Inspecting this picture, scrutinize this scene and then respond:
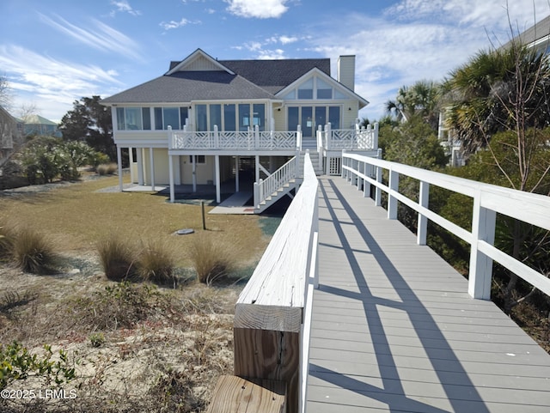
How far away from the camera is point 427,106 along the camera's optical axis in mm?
35312

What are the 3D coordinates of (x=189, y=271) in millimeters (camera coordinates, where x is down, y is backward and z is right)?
(1611, -9492, -2109)

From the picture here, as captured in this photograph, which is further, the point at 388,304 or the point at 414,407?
the point at 388,304

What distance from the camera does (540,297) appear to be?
829 centimetres

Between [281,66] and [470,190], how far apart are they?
28061 millimetres

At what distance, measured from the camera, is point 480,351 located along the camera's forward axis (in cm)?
279

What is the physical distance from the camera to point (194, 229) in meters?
14.2

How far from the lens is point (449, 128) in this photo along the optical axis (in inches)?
563

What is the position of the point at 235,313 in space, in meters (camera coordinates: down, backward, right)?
(0.30, -1.08, -0.11)

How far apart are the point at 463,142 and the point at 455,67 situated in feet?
8.48

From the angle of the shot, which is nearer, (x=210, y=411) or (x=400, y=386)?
(x=210, y=411)

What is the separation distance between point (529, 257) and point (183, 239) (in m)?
9.57

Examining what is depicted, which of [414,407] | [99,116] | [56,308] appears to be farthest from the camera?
[99,116]

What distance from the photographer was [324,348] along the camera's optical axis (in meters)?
2.88

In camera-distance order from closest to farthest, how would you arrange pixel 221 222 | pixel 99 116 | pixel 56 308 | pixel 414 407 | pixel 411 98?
pixel 414 407 → pixel 56 308 → pixel 221 222 → pixel 411 98 → pixel 99 116

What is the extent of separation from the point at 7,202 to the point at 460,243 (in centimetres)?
2131

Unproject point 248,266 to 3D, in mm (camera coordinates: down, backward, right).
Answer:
(1557, -9961, -678)

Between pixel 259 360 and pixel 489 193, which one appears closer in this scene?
pixel 259 360

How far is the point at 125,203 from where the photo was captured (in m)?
19.9

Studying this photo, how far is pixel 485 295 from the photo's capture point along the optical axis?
3711mm

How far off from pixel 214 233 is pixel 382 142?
14.5 m

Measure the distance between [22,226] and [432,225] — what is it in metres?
12.2

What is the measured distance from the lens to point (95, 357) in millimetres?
4742
